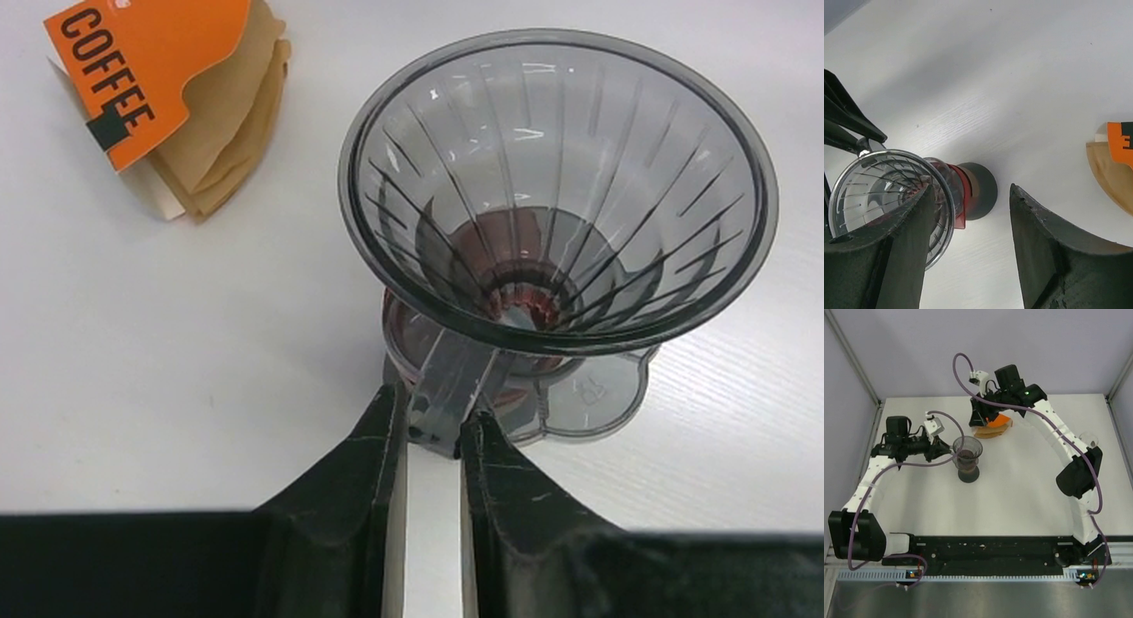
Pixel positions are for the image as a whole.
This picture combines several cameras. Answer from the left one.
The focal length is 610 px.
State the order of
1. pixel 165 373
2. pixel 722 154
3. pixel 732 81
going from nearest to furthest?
pixel 722 154
pixel 165 373
pixel 732 81

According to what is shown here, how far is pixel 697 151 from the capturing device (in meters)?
0.17

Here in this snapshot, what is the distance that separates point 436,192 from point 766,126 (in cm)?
32.6

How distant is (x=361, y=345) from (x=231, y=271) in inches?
3.71

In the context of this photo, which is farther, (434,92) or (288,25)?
(288,25)

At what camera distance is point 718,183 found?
165 millimetres

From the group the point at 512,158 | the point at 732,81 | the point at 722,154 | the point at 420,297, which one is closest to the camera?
the point at 420,297

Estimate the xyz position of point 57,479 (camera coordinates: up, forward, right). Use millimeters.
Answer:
(-96, 337, -197)

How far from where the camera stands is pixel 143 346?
36.1 centimetres

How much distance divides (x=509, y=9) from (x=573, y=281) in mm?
315

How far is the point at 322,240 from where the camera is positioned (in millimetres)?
380

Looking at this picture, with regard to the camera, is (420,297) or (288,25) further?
(288,25)

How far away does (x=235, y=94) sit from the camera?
14.70 inches

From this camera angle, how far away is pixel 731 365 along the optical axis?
1.143 ft

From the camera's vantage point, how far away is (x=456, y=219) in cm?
19.1

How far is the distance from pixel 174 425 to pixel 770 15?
0.49m

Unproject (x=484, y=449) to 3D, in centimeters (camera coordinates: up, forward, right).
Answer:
(-2.4, 10.2, 1.2)

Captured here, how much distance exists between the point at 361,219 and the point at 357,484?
7.7 centimetres

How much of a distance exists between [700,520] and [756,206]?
229mm

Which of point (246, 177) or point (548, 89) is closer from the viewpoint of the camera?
point (548, 89)

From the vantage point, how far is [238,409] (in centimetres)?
34.7

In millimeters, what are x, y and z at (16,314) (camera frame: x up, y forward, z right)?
(-3, 370, -239)

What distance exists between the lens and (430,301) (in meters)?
0.14
